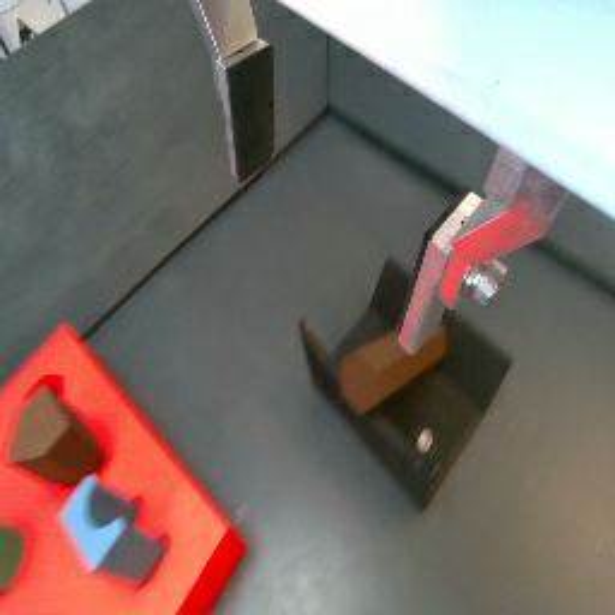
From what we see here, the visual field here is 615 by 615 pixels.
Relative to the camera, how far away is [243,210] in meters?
0.45

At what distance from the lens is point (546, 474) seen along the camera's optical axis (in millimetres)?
274

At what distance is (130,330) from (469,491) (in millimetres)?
341

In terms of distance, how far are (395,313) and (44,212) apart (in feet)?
1.18

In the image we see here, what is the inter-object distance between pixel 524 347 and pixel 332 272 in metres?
0.18

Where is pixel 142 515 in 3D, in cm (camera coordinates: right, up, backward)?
(-11.0, -10.8, -26.1)

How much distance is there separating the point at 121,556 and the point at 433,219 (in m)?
0.35

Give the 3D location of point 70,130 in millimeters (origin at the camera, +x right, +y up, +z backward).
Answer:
(-239, 140, -388)

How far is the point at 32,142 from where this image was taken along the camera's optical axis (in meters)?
0.38

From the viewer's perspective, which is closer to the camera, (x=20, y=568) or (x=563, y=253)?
(x=20, y=568)

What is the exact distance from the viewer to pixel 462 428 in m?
0.29

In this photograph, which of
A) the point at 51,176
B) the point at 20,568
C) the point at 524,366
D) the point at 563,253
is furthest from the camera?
the point at 51,176

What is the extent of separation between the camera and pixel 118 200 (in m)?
0.41

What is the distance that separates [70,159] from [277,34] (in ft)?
0.87

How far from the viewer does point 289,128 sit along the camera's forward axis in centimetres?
47.9

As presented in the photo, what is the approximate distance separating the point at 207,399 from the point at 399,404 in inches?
6.78

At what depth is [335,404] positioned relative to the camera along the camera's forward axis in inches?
12.35

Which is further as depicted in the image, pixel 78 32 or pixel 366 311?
pixel 78 32

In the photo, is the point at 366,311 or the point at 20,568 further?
the point at 366,311

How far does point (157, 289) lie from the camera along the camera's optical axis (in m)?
0.42

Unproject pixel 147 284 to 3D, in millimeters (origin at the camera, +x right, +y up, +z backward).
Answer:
(-173, 22, -425)

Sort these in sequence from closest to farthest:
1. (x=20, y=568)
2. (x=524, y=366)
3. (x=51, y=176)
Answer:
(x=20, y=568) < (x=524, y=366) < (x=51, y=176)

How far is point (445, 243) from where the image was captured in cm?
10.5
